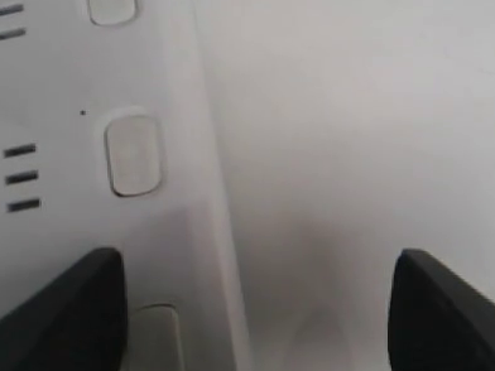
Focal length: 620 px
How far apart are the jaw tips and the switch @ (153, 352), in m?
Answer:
0.021
